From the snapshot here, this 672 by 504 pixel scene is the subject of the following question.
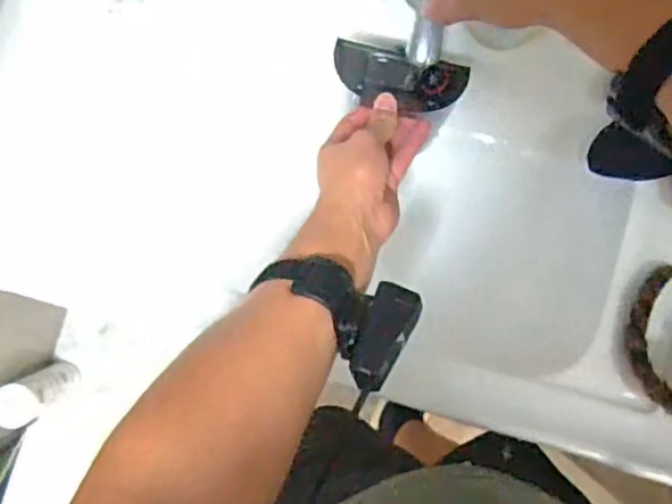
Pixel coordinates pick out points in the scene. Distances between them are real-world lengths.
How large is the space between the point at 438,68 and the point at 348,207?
0.18m

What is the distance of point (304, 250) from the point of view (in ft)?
1.54

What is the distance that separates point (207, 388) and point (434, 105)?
0.35 metres

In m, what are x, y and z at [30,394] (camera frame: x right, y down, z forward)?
(-0.542, 0.250, 1.204)

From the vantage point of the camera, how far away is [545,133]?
71.6cm

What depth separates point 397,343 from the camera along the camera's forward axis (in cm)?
45.1

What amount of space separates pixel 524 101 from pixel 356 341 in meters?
0.40

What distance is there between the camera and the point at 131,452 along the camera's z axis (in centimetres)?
33.0

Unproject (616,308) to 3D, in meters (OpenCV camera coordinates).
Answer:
(0.297, 0.059, 0.697)

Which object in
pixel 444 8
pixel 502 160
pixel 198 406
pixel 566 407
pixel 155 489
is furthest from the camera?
pixel 502 160

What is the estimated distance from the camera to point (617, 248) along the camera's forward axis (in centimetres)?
69.8

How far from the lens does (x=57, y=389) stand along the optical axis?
1277 mm

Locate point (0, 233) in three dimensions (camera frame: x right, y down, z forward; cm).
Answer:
(-35.3, -2.0, 70.4)

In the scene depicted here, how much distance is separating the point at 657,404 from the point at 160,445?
0.53m

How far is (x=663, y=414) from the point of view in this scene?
2.167 ft

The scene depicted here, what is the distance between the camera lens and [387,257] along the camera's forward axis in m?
0.81

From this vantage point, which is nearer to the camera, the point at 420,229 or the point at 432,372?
the point at 432,372

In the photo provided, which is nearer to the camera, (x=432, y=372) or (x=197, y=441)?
(x=197, y=441)

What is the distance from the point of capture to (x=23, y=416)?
47.99 inches

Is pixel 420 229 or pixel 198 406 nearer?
pixel 198 406

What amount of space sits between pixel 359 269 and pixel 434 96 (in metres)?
0.20

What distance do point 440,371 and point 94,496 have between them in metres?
0.44

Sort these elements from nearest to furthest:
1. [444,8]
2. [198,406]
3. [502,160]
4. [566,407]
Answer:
[198,406] < [444,8] < [566,407] < [502,160]
